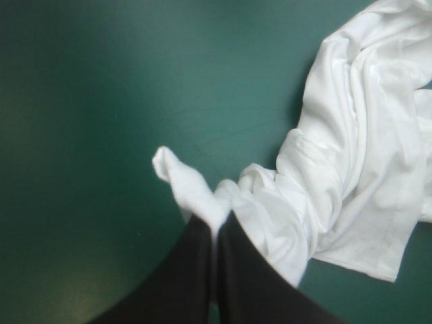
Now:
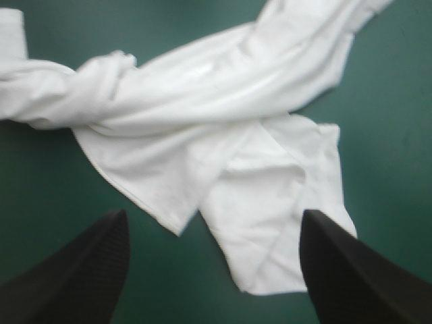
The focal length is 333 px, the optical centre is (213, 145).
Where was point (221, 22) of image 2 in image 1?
[300, 29]
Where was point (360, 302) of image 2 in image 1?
on the gripper
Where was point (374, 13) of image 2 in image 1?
out of view
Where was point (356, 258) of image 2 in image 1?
on the gripper
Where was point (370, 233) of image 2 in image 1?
out of view
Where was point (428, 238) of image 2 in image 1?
out of view
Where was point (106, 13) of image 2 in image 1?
[187, 13]
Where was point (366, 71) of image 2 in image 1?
out of view
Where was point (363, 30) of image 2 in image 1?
out of view
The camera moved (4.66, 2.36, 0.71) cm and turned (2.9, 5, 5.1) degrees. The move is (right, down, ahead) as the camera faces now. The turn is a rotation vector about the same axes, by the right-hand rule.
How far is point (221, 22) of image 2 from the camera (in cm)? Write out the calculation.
In image 1: (300, 29)
Lens distortion: small
With the camera's turn undone = (300, 29) rotated by (-2.9, -5, -5.1) degrees = (259, 44)
Disparity in x = 259 − 221 = 38 px
Pixels from centre = 259 − 213 = 46 px
Depth = (focal length × move right − pixels from centre × move ahead) ÷ disparity = (333 × 4.66 − 46 × 0.71) ÷ 38 = (1551.78 − 32.66) ÷ 38 = 1519.12 ÷ 38 = 40.0 cm
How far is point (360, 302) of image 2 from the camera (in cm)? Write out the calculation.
In image 1: it moves with the camera, so can't triangulate
Depth ≈ 7.6 cm
